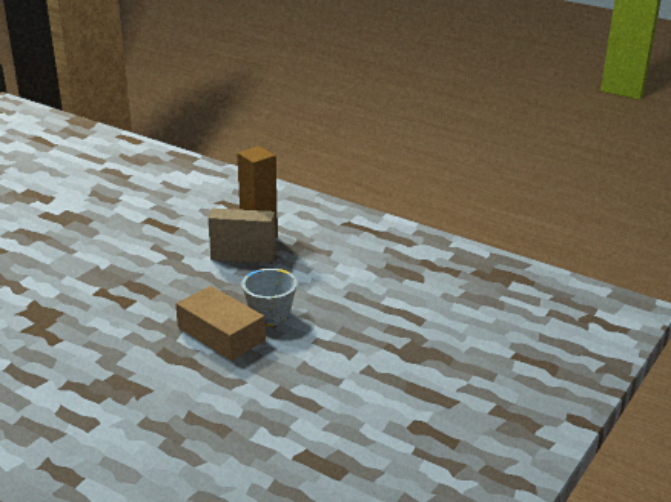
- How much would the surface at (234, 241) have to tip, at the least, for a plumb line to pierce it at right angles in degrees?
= 90
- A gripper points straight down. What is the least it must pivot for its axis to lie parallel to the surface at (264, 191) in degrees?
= 0
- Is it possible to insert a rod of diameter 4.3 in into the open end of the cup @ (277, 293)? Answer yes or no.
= No.
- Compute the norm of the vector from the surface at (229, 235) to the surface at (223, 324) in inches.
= 7.6
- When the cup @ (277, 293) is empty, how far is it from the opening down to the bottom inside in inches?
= 1.6
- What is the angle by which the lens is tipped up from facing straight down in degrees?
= 59
